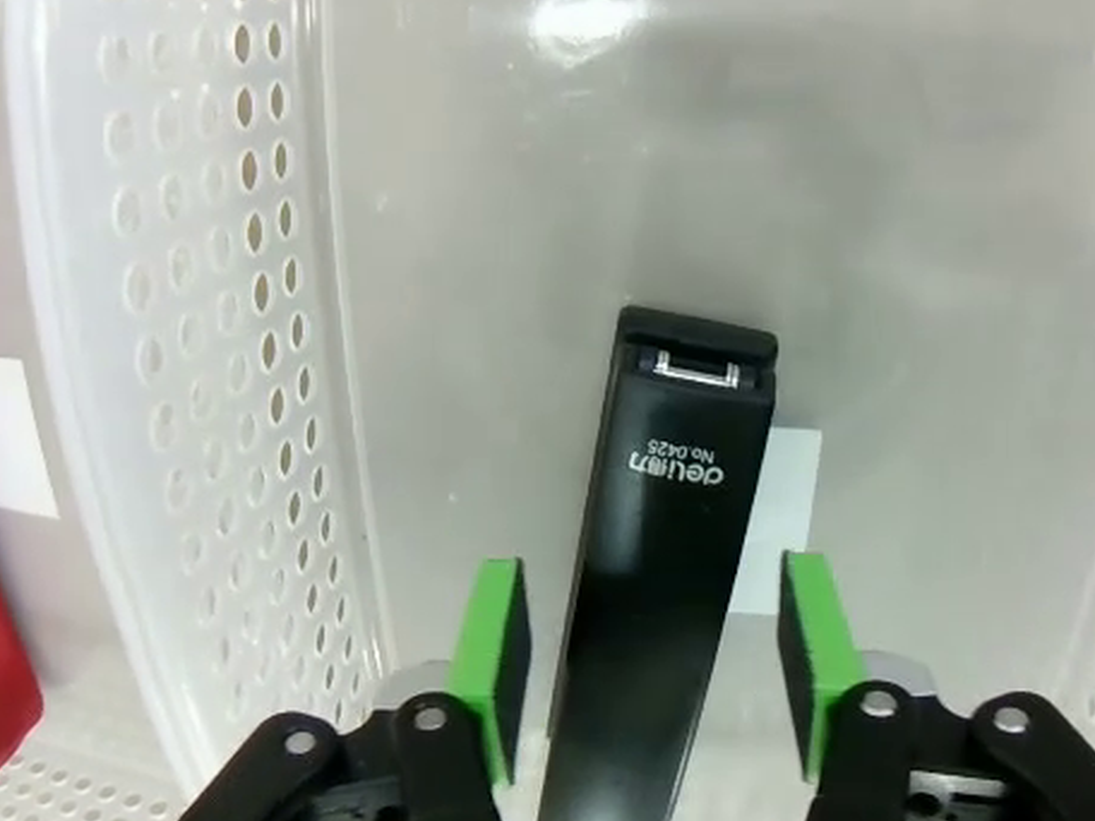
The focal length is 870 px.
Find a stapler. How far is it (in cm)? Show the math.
Location: (651, 615)
Opposite edges: (575, 583), (727, 611)
Apparent size = sqrt((727 - 575)^2 + (611 - 583)^2) = 155 px
Real size: about 2.8 cm
Distance = focal length * real size / apparent size = 870 * 2.8 / 155 = 15.7 cm
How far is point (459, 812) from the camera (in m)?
0.08
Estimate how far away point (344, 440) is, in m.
0.20
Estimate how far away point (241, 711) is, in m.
0.15
